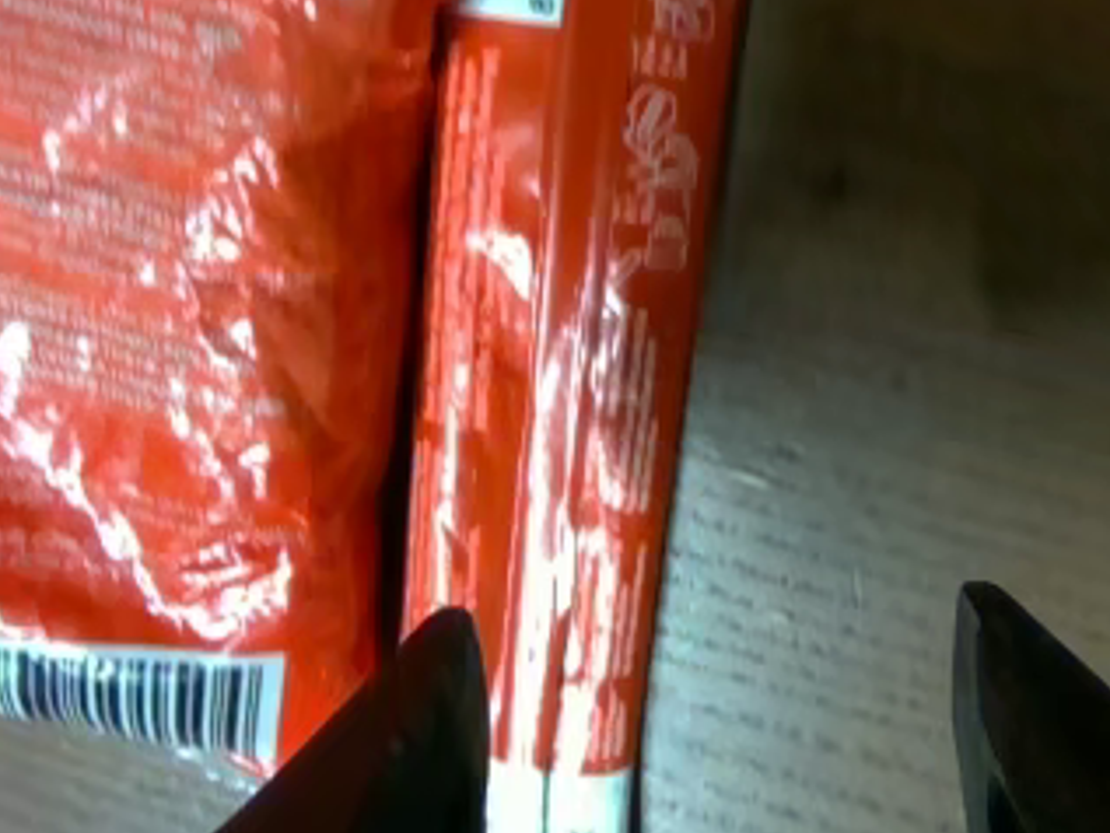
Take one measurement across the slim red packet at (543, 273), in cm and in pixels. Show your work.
Real size ≈ 2.7 cm
Edges: (428, 258), (699, 294)
Size in the image = √((699 - 428)² + (294 - 258)²) = 273 px
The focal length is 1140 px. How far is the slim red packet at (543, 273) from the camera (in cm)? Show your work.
Distance from the camera = focal length · real size / size in the image = 1140 · 2.7 / 273 = 11.3 cm
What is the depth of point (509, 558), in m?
0.12
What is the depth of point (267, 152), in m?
0.09
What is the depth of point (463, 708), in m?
0.09
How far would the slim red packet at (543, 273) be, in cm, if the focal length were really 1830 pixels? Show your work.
Distance from the camera = focal length · real size / size in the image = 1830 · 2.7 / 273 = 18.1 cm
